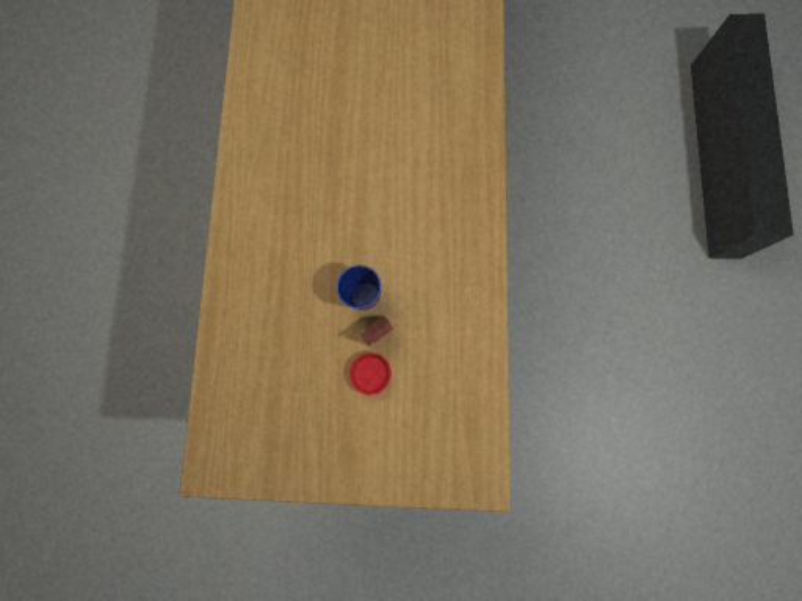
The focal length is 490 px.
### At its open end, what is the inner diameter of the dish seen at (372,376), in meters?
0.067

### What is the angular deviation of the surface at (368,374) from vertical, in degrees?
90

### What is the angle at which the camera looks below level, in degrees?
78

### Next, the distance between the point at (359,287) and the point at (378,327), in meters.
0.108

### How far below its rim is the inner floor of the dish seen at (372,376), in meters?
0.013

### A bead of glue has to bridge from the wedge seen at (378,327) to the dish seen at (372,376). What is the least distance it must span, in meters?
0.012

